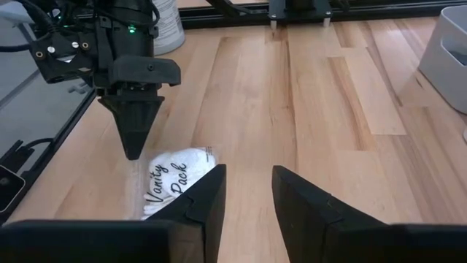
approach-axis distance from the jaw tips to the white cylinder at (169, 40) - 0.40 metres
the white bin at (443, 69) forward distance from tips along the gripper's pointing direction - 0.23 metres
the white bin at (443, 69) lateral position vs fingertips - right 0.27 metres
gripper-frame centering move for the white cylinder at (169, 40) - left 0.13 metres, then up 0.06 metres
